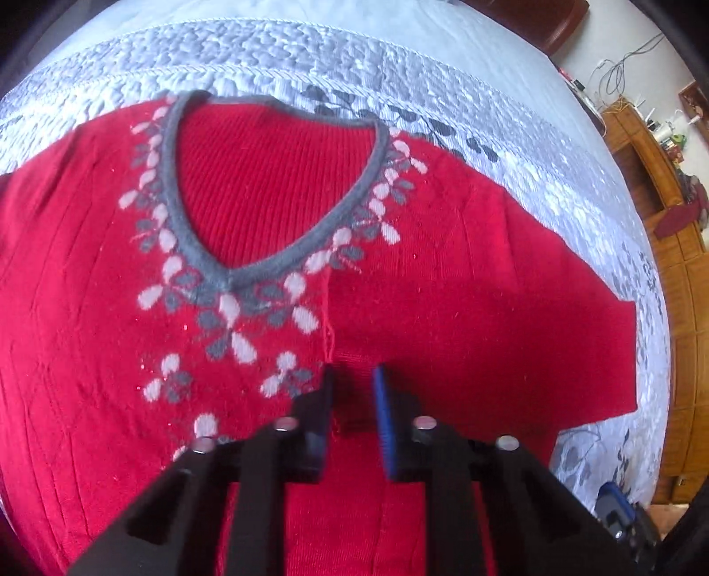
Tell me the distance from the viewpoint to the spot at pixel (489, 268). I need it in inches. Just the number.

6.6

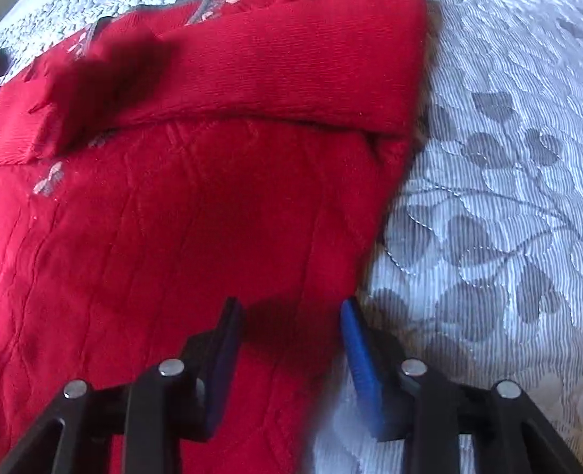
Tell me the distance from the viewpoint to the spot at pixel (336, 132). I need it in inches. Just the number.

6.1

